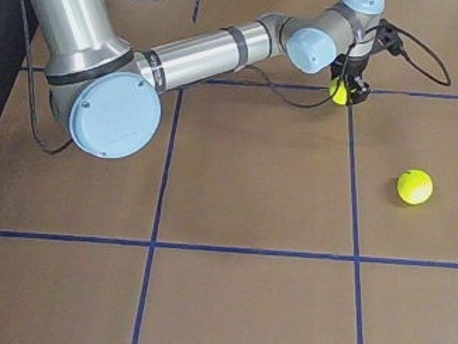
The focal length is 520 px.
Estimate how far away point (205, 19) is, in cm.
136.8
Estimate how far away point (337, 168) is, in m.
1.118
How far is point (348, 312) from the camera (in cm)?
94.9
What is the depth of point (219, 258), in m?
1.004
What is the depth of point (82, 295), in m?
0.965
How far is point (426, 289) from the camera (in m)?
0.972
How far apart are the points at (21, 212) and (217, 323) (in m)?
0.459
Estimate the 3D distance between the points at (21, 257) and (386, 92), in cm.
85.9
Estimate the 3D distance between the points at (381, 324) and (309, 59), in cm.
49.5
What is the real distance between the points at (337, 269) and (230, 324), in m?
0.224
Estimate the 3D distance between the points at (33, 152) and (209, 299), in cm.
50.5
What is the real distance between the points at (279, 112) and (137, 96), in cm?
57.7
